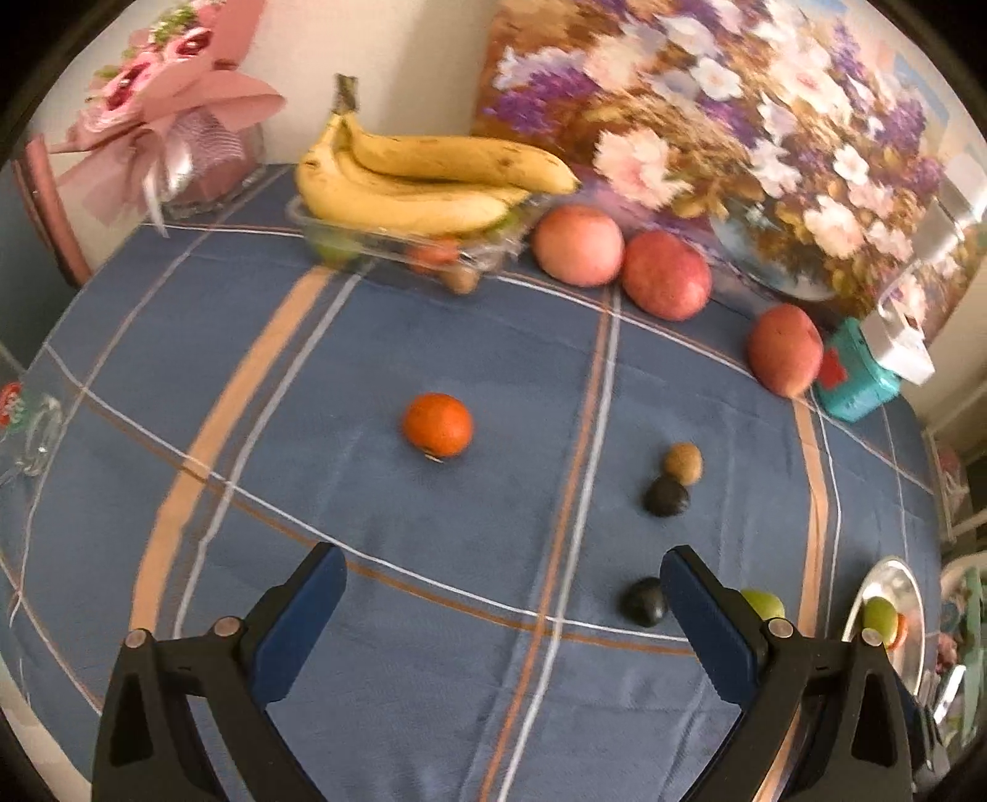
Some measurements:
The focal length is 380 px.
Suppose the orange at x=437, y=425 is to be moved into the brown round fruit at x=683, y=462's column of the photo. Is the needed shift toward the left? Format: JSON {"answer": "no"}
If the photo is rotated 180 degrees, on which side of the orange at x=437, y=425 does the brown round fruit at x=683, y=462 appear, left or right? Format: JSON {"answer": "left"}
